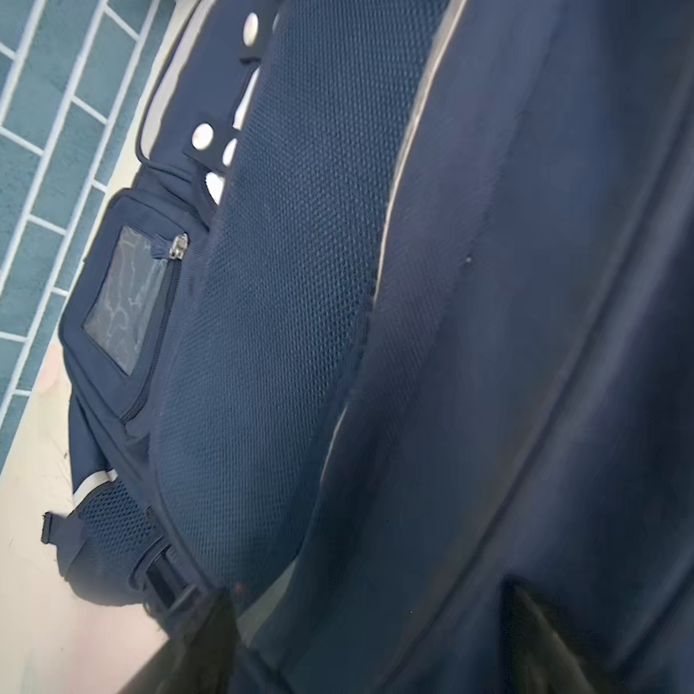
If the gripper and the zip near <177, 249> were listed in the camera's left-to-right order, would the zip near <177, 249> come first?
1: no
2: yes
2
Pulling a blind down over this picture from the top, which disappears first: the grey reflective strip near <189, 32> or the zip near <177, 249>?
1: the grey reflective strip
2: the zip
1
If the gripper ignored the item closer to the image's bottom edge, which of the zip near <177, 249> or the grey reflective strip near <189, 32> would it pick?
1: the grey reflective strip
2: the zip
1
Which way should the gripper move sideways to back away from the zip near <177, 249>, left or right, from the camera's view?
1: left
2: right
2
